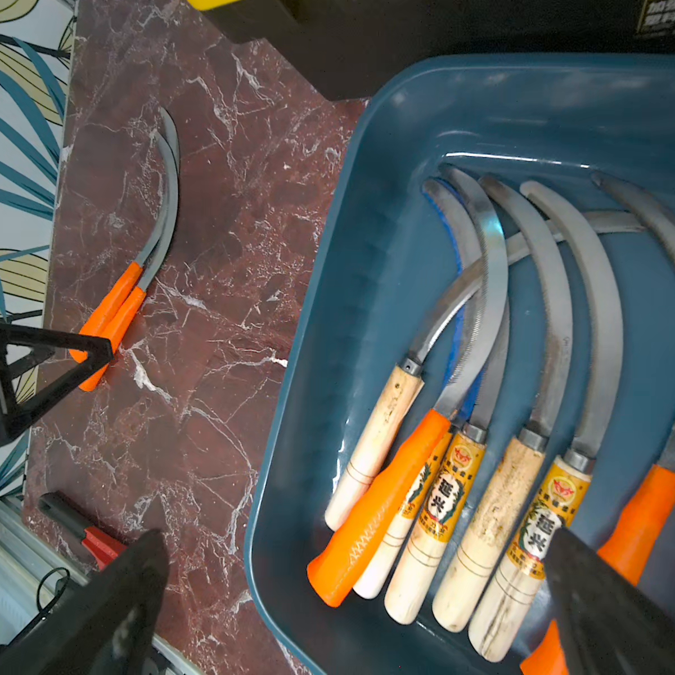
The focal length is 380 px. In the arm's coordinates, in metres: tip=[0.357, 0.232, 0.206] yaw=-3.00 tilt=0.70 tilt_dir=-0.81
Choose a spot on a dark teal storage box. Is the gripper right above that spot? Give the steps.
Dark teal storage box: at (583, 93)
Spot straight below the gripper: (468, 439)
Gap right in the image ≈ 0.066 m
Gap up in the image ≈ 0.170 m
Image right, in the arm's axes = (cos(yaw), sin(yaw)) = (cos(-3.00), sin(-3.00)) = (-0.990, -0.141)
Image up, in the arm's axes = (-sin(yaw), cos(yaw)) = (0.141, -0.990)
Move = gap right · image right + gap up · image up = 0.066 · (-0.990, -0.141) + 0.170 · (0.141, -0.990) = (-0.041, -0.178) m
Goal = tip + move = (0.357, 0.232) + (-0.041, -0.178) = (0.316, 0.054) m
Distance to move = √((-0.041)² + (-0.178)²) = 0.183 m
Lined up (within 0.02 m)? 0.183 ≥ 0.02, so no
